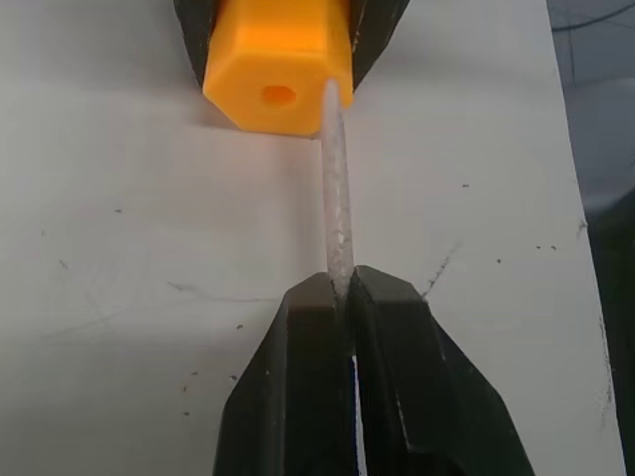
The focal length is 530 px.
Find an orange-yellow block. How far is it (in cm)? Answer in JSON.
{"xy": [279, 43], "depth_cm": 9.9}
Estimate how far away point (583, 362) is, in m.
0.121
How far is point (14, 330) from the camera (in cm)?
10.3
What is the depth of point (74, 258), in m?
0.109
